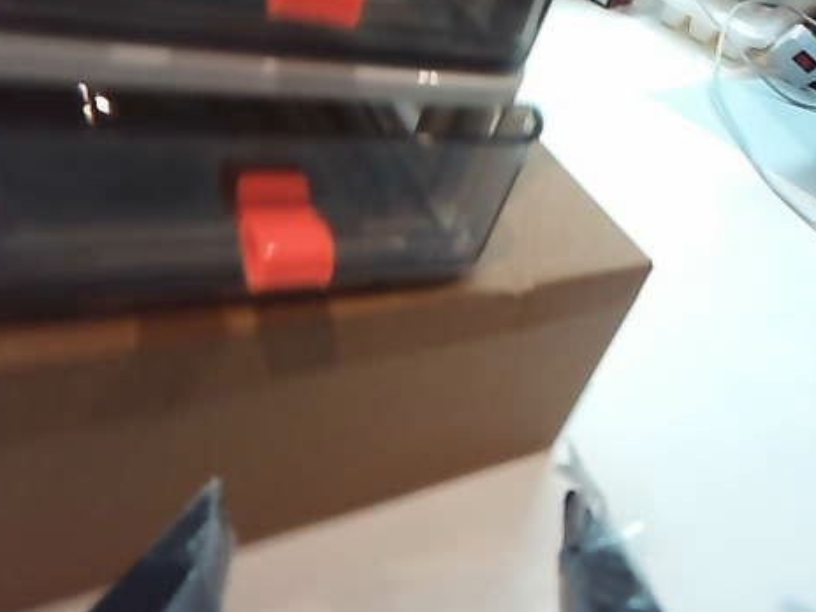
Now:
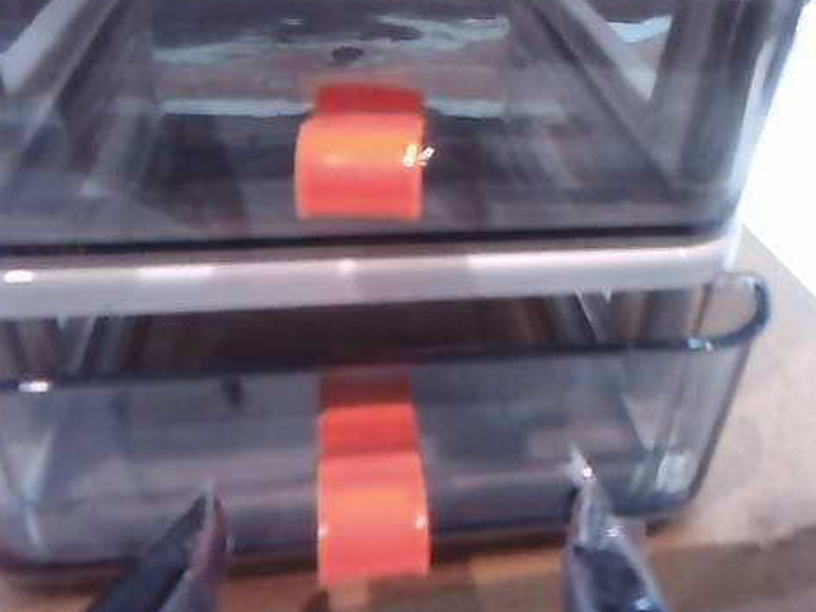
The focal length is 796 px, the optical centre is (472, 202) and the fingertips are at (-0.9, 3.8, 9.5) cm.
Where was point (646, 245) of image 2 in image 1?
[466, 73]
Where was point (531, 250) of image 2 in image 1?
[394, 67]
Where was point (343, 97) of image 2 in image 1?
out of view
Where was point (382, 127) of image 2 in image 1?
out of view
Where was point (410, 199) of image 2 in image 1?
[353, 12]
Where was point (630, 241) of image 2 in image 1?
[455, 70]
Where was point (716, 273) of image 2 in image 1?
[510, 100]
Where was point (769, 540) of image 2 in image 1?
[519, 292]
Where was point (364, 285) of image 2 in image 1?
[280, 80]
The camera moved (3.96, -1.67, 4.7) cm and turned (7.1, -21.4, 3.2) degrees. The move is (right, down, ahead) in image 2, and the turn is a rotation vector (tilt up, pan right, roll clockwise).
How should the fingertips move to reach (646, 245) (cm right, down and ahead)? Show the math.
Match in image 1: (466, 73)
Lens distortion: small
Without the rotation = (466, 73) rotated by (-7.1, 21.4, -3.2) degrees = (770, 160)
Disparity in x = 770 - 646 = 124 px
Pixels from centre = 770 - 472 = 298 px
Depth = (focal length · move right - pixels from centre · move ahead) / disparity = (796 · 3.96 - 298 · 4.7) / 124 = (3152.16 - 1400.6) / 124 = 1751.56 / 124 = 14.1 cm
Right of the camera = (x - centre x) · depth / focal length = (646 - 472) · 14.1 / 796 = 3.1 cm
Down from the camera = (y - centre y) · depth / focal length = (245 - 202) · 14.1 / 796 = 0.8 cm
From the fingertips = (right, down, depth) - fingertips = (3.1, 0.8, 14.1) - (-0.9, 3.8, 9.5) = (4.0, -3.0, 4.6) cm
Between the fingers? no
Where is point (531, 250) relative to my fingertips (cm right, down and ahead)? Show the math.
Match in image 1: (394, 67)
Lens distortion: small
Without the rotation = (394, 67) rotated by (-7.1, 21.4, -3.2) degrees = (692, 161)
Disparity in x = 692 - 531 = 161 px
Pixels from centre = 692 - 472 = 220 px
Depth = (focal length · move right - pixels from centre · move ahead) / disparity = (796 · 3.96 - 220 · 4.7) / 161 = (3152.16 - 1034) / 161 = 2118.16 / 161 = 13.2 cm
Right of the camera = (x - centre x) · depth / focal length = (531 - 472) · 13.2 / 796 = 1.0 cm
Down from the camera = (y - centre y) · depth / focal length = (250 - 202) · 13.2 / 796 = 0.8 cm
From the fingertips = (right, down, depth) - fingertips = (1.0, 0.8, 13.2) - (-0.9, 3.8, 9.5) = (1.9, -3.0, 3.7) cm
Between the fingers? no
